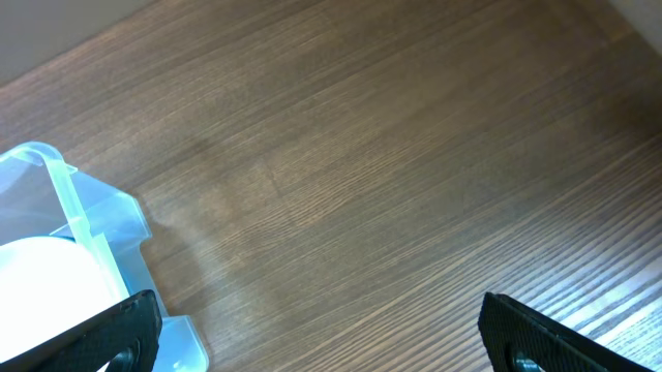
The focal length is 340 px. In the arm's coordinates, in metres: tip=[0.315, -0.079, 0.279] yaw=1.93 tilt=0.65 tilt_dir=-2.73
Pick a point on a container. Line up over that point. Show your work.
Container: pixel (39, 191)
Spot straight below the gripper: (338, 272)
Gap right in the image ≈ -0.301 m
Gap up in the image ≈ 0.077 m
Image right, in the arm's axes = (cos(yaw), sin(yaw)) = (cos(1.93), sin(1.93)) = (-0.352, 0.936)
Image up, in the arm's axes = (-sin(yaw), cos(yaw)) = (-0.936, -0.352)
Move = gap right × image right + gap up × image up = -0.301 × (-0.352, 0.936) + 0.077 × (-0.936, -0.352) = (0.034, -0.309) m
New position = tip + move = (0.315, -0.079) + (0.034, -0.309) = (0.349, -0.388) m
Length of the move = √(0.034² + (-0.309)²) = 0.311 m
Lined up before the move (within 0.02 m)? 0.311 ≥ 0.02, so no
